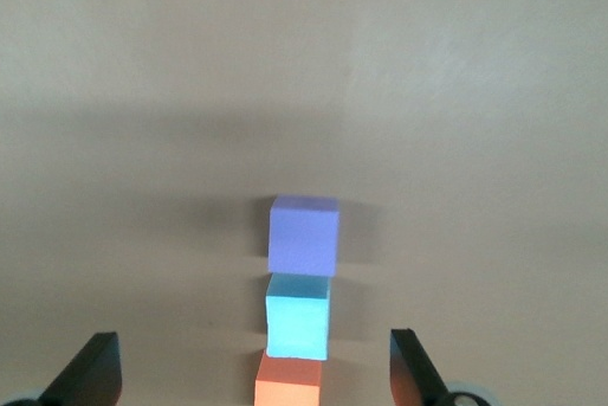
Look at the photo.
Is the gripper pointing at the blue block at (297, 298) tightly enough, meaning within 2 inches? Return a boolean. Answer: false
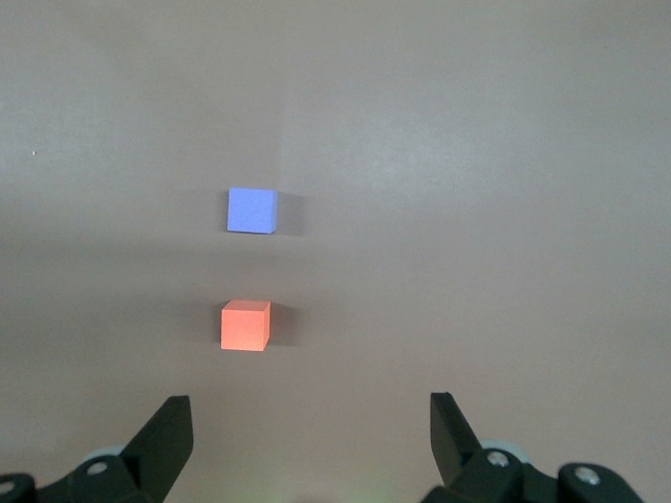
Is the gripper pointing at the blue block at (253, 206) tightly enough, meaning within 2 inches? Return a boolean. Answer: false
